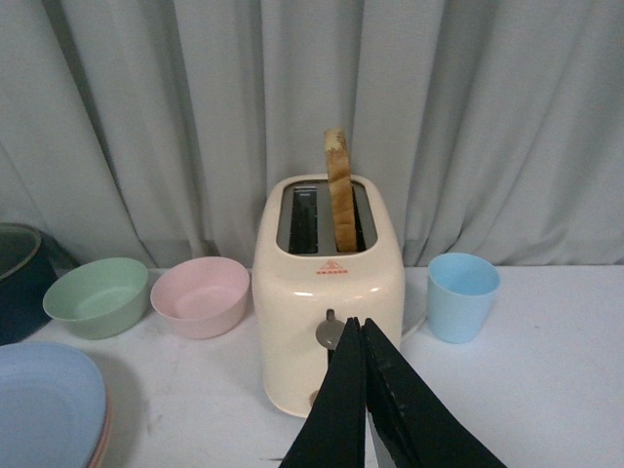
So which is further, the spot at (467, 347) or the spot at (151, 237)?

The spot at (151, 237), it's more distant.

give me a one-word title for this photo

Toaster

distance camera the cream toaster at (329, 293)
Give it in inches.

Estimated at 11.1 inches.

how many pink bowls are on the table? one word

One

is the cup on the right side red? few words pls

No, it's light blue

